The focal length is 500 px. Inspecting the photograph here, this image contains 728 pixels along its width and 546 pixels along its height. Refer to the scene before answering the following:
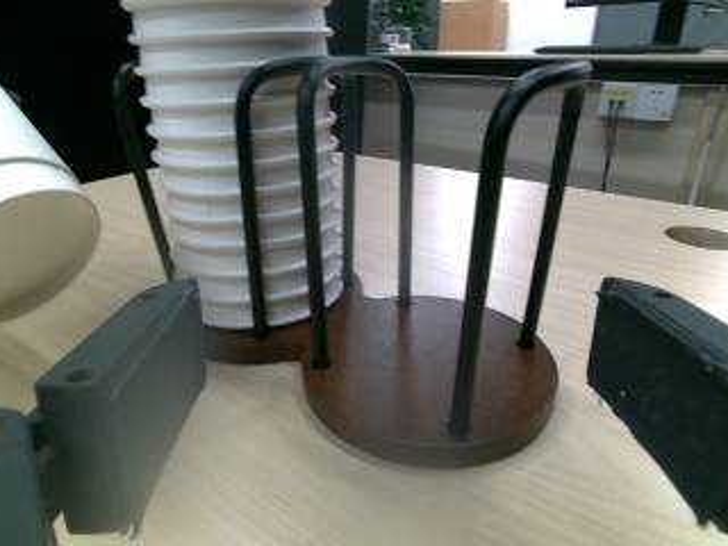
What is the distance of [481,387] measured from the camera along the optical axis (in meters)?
0.195

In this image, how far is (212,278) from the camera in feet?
0.726

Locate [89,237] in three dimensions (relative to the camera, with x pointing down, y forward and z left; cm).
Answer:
(-1.3, 18.5, 10.4)

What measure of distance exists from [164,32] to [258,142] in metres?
0.052

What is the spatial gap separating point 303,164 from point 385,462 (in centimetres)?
11.0

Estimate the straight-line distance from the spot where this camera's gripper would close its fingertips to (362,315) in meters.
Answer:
0.134

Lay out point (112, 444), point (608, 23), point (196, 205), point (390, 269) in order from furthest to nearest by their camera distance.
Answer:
1. point (608, 23)
2. point (390, 269)
3. point (196, 205)
4. point (112, 444)

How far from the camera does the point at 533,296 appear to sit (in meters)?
0.207

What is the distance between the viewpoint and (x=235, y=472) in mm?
172

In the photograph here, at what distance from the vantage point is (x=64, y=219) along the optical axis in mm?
169

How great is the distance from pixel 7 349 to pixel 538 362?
0.832ft

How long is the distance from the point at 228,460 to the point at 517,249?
0.826 ft

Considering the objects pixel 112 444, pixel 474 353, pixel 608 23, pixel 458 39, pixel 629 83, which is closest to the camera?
pixel 112 444

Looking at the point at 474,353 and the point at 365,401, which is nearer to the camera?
the point at 474,353

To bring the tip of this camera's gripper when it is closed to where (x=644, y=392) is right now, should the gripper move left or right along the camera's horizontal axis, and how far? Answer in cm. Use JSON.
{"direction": "right", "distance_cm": 4.1}

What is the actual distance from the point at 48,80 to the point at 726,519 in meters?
1.252

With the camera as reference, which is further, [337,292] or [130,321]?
[337,292]

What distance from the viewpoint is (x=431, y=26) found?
424.4cm

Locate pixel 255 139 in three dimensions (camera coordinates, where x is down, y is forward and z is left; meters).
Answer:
(-0.053, 0.197, 0.043)

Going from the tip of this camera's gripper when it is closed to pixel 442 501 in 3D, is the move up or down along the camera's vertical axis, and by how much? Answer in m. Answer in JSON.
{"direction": "down", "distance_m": 0.068}

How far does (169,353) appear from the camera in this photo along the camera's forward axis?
81 mm

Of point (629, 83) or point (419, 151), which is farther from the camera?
point (419, 151)

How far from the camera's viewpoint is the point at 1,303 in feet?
0.552

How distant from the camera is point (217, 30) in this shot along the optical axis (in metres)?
0.179

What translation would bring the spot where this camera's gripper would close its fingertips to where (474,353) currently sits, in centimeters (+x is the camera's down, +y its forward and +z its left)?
(1.9, 4.6, -2.9)

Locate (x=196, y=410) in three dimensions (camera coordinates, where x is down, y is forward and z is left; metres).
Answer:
(0.056, 0.200, 0.068)

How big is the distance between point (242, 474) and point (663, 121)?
144.8 cm
